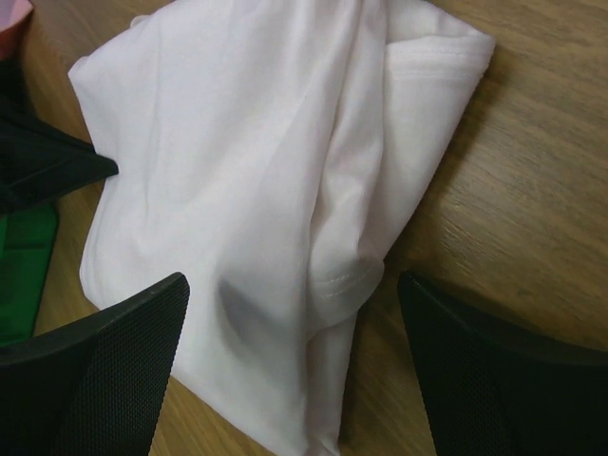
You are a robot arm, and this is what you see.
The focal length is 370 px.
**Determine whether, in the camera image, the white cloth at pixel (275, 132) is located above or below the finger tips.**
above

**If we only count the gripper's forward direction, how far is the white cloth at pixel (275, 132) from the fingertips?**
4.3 cm

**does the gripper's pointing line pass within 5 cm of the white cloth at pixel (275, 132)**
yes

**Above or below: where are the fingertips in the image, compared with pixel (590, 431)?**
above

